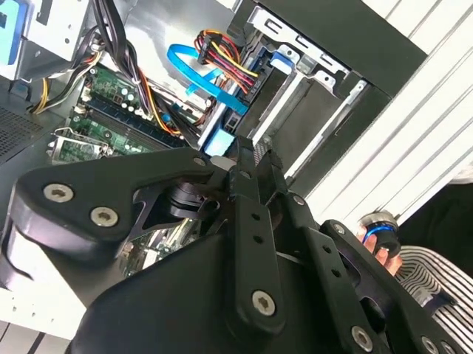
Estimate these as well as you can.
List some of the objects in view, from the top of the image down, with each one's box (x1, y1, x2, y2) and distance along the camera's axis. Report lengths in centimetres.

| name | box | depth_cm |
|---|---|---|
| multicolored wire bundle | [91, 0, 180, 135] | 23.9 |
| multicolored wire bundle | [194, 30, 258, 94] | 22.2 |
| blue flat cable | [167, 44, 248, 115] | 22.9 |
| multicolored wire bundle | [30, 52, 103, 114] | 34.7 |
| green motherboard | [91, 66, 140, 110] | 36.5 |
| blue flat cable | [186, 69, 222, 97] | 30.8 |
| green motherboard | [69, 116, 154, 156] | 40.8 |

